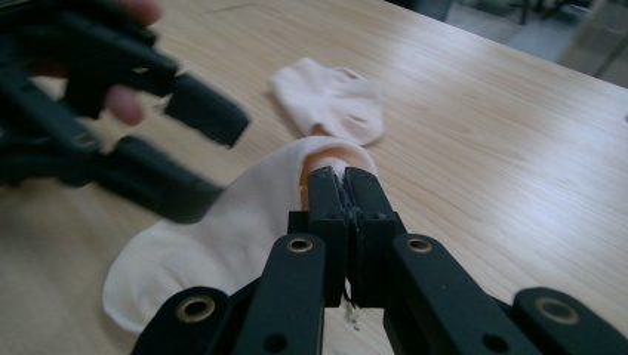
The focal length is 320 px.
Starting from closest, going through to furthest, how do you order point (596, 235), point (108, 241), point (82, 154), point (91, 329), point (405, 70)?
point (82, 154) < point (91, 329) < point (108, 241) < point (596, 235) < point (405, 70)

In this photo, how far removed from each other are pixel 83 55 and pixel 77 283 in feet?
0.346

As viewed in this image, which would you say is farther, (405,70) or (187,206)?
(405,70)

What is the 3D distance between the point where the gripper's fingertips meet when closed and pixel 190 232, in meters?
0.099

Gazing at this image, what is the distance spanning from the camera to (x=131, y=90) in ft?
0.516

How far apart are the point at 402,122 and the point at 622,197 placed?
0.567 feet

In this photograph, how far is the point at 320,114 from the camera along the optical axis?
0.806 feet

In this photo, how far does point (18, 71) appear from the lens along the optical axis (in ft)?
0.337

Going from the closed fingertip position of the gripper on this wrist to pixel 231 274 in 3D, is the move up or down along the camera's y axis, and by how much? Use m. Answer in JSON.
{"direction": "down", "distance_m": 0.042}

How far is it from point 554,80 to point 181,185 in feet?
1.455

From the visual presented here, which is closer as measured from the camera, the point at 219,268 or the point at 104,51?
the point at 104,51

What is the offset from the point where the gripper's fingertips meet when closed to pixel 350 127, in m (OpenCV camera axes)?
(0.020, -0.045, 0.139)

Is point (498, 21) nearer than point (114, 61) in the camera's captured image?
No

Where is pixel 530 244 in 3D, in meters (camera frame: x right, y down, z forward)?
(0.136, 0.042, 0.200)

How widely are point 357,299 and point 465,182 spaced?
186 millimetres

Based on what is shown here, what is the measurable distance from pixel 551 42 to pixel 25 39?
9.240 ft

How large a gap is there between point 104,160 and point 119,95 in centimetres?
6.7

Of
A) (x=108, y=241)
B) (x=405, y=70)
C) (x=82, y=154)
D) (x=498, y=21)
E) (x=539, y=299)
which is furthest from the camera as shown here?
(x=498, y=21)

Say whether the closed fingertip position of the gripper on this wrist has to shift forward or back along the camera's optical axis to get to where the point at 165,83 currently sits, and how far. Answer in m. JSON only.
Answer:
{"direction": "forward", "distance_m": 0.044}

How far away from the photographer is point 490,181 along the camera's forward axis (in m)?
0.239

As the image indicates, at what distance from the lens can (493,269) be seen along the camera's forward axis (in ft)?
0.604

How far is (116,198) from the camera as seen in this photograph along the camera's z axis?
19.0 centimetres

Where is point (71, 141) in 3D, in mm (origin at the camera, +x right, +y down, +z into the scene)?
(-74, -11, 98)

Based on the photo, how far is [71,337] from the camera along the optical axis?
0.449ft

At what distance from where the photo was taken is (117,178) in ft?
0.357

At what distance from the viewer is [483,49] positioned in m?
0.427

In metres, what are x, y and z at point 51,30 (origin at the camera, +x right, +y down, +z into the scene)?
(-0.105, -0.059, 0.128)
